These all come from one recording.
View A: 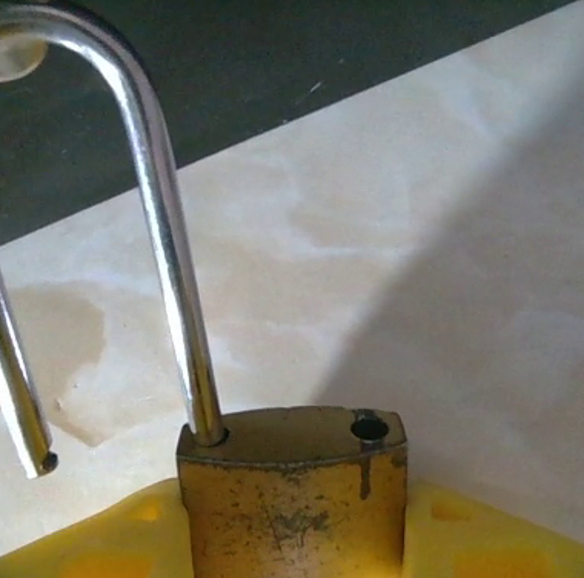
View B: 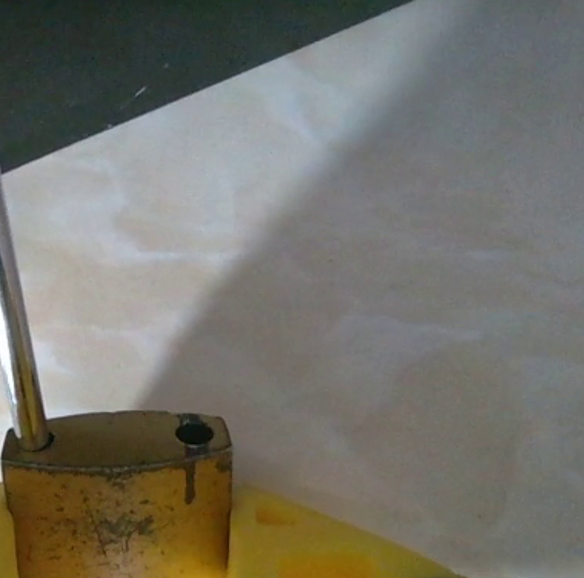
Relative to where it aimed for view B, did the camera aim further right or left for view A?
Left
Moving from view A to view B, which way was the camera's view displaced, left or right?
Right
